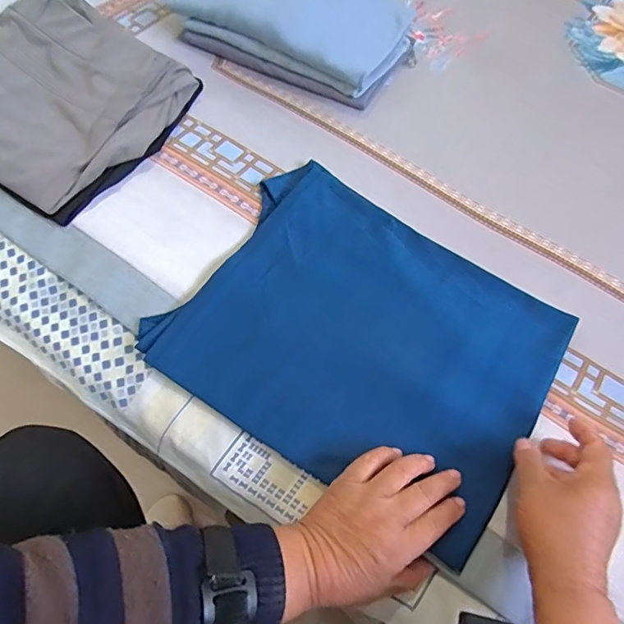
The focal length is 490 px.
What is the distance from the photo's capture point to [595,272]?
0.52 meters

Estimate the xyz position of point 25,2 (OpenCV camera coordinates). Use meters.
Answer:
(-0.333, -0.358, 0.563)

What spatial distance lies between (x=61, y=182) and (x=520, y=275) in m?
0.48

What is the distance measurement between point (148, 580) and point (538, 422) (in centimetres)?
33.4

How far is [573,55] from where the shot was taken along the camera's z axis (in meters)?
0.71

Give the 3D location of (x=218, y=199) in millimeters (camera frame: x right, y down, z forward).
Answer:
(-98, -118, 510)

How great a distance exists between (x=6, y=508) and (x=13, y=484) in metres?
0.02

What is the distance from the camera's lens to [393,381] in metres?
0.44

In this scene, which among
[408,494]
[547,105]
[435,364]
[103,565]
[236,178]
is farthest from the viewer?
[547,105]

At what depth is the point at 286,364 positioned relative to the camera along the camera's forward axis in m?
0.45

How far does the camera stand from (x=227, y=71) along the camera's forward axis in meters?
0.63

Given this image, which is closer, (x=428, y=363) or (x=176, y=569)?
(x=176, y=569)

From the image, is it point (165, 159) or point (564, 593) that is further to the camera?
point (165, 159)

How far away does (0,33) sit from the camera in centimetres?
55.8

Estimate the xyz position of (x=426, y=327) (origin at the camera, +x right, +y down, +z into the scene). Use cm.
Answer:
(10.8, 1.4, 45.7)

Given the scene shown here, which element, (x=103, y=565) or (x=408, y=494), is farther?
(x=408, y=494)

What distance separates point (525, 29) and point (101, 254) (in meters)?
0.69

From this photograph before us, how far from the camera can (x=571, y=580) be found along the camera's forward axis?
0.30 meters

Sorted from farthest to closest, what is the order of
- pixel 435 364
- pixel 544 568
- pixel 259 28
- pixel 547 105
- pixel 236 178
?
pixel 547 105 > pixel 259 28 > pixel 236 178 > pixel 435 364 > pixel 544 568

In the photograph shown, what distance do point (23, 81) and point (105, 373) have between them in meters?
0.35

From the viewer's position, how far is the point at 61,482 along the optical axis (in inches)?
15.00

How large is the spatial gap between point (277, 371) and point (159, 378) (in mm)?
109

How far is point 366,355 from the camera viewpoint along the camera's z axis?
450 millimetres
